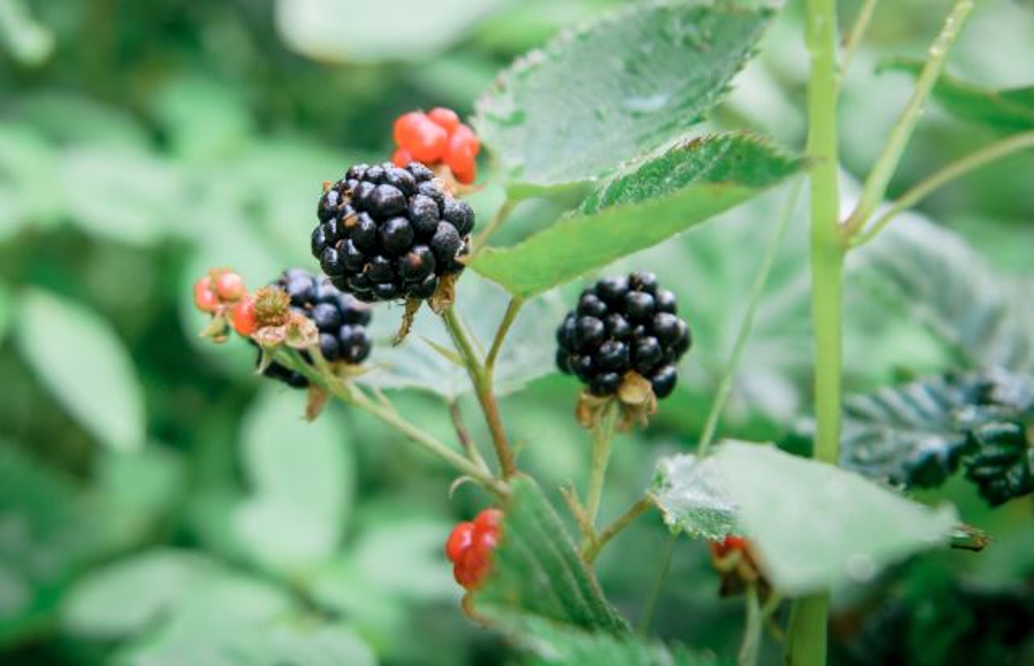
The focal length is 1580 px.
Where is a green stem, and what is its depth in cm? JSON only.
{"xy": [748, 322], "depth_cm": 20.9}
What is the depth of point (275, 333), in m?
0.196
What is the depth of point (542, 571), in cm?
17.9
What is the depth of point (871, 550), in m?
0.149
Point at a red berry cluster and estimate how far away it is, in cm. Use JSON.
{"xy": [437, 143], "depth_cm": 20.9}
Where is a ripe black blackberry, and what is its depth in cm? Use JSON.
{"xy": [390, 231], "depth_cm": 18.4}
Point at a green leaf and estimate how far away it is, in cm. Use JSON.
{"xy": [640, 209], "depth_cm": 16.8}
